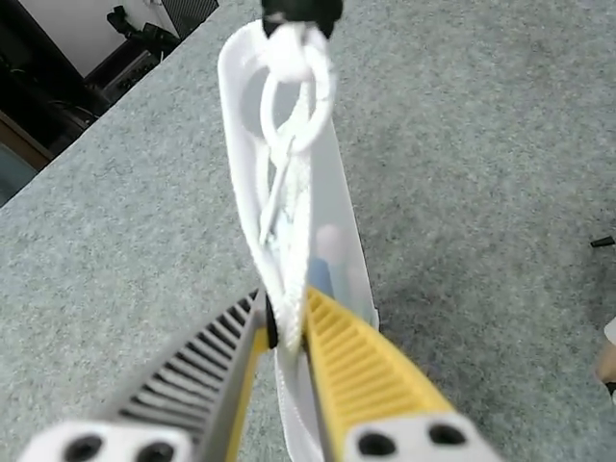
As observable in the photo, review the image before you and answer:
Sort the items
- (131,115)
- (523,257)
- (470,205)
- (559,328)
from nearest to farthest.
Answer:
(559,328) < (523,257) < (470,205) < (131,115)

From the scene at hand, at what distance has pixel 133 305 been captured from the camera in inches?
14.30

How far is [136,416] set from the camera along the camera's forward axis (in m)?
0.081

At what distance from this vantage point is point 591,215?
0.309 metres

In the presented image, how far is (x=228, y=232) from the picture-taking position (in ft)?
1.233

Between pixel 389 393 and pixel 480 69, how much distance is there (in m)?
0.380

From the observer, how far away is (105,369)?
342mm

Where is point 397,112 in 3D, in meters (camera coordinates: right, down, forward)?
(0.090, -0.102, 0.394)

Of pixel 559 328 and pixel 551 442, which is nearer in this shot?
pixel 551 442

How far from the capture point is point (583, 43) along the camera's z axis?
38.1cm

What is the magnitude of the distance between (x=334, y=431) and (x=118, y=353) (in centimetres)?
30.8

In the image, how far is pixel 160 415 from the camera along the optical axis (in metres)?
0.081

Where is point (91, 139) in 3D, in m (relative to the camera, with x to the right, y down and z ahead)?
(-0.223, -0.094, 0.476)

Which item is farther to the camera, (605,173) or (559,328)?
(605,173)

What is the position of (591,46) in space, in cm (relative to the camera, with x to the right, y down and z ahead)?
(25.4, -15.5, 37.7)

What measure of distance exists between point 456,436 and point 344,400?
22mm

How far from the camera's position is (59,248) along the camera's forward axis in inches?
16.23

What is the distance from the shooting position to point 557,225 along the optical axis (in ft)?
1.021

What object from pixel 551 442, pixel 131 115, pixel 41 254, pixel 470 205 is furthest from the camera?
pixel 131 115

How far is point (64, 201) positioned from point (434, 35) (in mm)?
401

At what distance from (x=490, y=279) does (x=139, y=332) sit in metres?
0.269

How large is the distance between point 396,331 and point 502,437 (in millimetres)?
86

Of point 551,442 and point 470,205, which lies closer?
point 551,442
